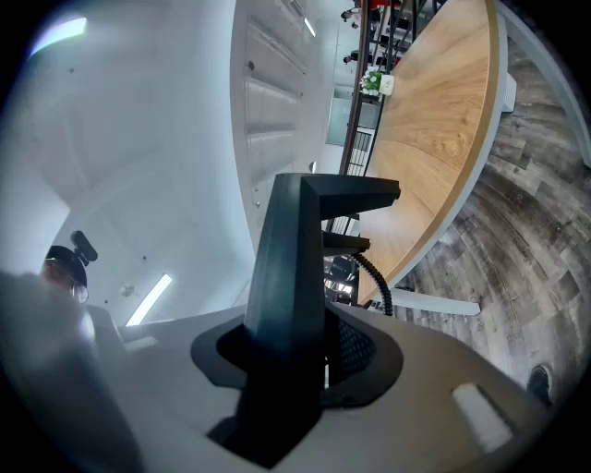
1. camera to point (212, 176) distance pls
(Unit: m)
1.81m
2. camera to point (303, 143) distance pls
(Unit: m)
5.40m
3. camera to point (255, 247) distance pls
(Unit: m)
2.60m
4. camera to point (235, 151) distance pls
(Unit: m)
1.43m
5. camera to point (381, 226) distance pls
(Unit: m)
0.49m
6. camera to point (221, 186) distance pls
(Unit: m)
1.87m
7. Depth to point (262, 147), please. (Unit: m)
3.63m
